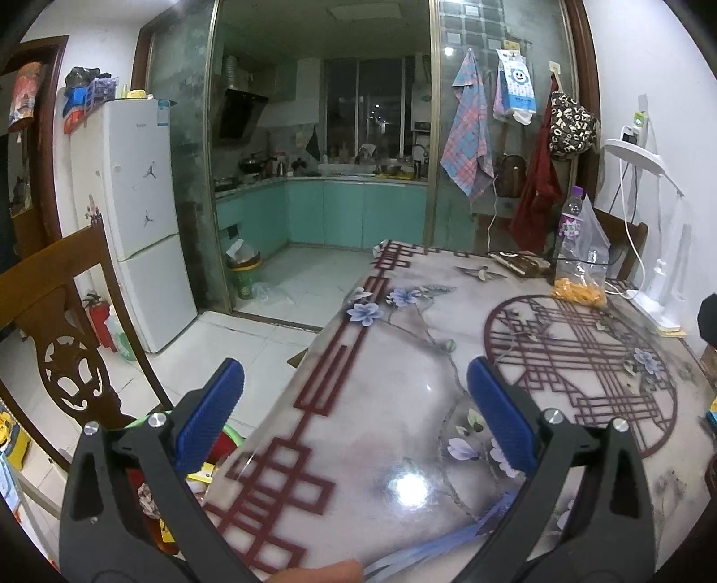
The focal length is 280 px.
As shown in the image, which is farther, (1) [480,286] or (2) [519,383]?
(1) [480,286]

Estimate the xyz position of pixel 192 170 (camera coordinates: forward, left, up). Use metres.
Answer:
(1.364, 1.004, 0.674)

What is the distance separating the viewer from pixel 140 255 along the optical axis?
3.776 ft

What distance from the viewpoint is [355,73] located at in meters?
2.57

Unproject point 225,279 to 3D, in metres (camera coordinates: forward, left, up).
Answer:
(1.681, 0.871, 0.016)

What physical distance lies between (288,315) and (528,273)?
1.49m

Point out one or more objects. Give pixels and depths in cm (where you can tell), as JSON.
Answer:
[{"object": "purple label", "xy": [572, 224], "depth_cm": 48.4}, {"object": "green bin", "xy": [244, 273], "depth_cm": 185.3}, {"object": "carved wooden chair", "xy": [67, 350]}, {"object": "dark flat packet", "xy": [520, 263], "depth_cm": 61.2}, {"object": "white fridge", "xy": [143, 215], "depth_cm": 112.8}, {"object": "white desk lamp", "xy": [659, 268]}]

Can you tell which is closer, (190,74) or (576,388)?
(576,388)

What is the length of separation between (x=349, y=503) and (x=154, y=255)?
63.42 inches

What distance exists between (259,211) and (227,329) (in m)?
1.17

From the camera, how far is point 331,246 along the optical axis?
290.5 centimetres

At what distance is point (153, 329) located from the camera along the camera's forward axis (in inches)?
50.64

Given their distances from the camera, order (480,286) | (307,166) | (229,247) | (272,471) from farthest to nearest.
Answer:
(307,166) > (229,247) > (480,286) > (272,471)

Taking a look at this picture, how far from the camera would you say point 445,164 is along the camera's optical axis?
1025 mm

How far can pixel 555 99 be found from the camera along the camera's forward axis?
719 millimetres

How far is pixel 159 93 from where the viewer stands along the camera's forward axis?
3.798ft

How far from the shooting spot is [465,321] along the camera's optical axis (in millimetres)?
435

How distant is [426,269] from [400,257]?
0.293 feet
